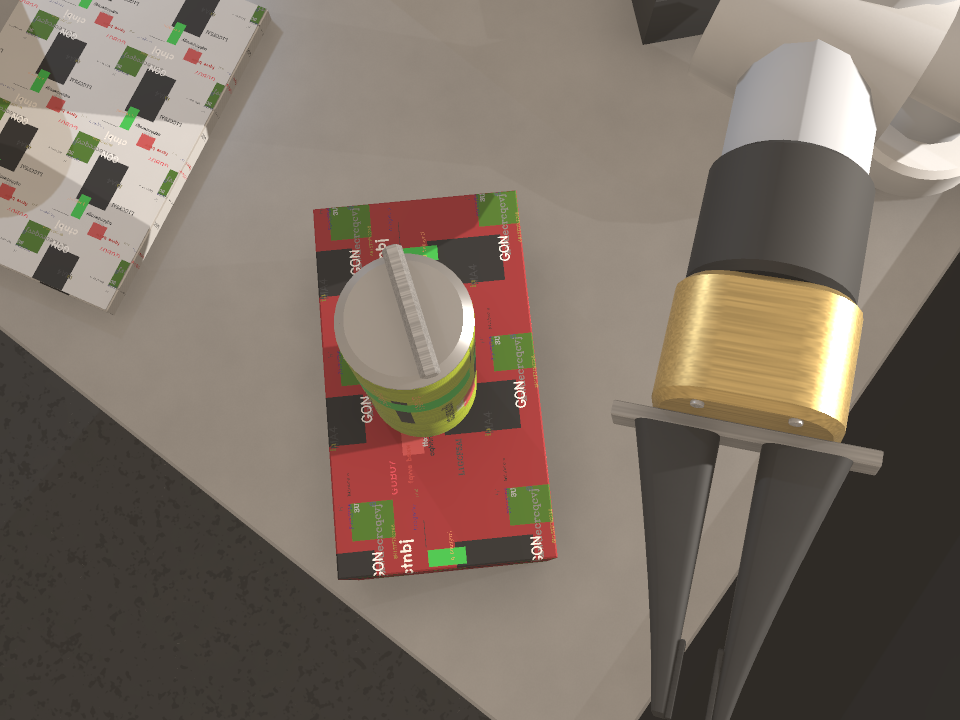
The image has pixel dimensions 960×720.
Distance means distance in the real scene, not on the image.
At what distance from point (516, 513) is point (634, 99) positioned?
288 mm

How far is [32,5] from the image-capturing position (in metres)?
0.64

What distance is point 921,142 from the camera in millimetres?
594

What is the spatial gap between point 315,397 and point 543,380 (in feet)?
0.44

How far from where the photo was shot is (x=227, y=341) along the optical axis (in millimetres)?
605

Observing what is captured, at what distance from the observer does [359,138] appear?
633 millimetres

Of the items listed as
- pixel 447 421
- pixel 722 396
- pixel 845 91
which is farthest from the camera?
pixel 447 421

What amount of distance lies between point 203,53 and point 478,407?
0.30 meters

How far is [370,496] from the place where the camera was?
1.635 feet

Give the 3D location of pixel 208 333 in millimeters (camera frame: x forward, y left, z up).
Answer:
(606, 162, 16)

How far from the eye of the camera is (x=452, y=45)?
646 mm

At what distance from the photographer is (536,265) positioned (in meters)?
0.61

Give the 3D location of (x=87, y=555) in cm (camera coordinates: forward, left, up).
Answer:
(132.2, 51.1, -25.4)

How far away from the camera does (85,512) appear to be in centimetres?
133.4

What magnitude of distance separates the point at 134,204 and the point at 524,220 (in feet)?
0.77

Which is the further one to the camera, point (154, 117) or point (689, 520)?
point (154, 117)

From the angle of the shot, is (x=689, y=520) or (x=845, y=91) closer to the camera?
(x=689, y=520)
